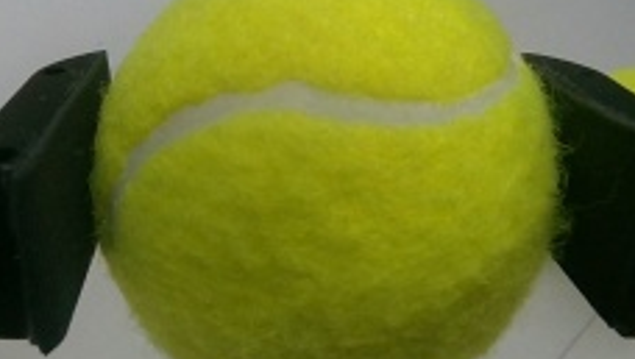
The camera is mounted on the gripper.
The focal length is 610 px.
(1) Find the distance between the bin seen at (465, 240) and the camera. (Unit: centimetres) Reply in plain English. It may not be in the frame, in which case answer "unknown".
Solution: unknown
(2) Estimate the true distance between point (226, 59) and the ball seen at (324, 179). (Unit: centimetres) Reply in plain English. It may not be in the frame, in which case answer "unknown".
Solution: I get 2.0 cm.
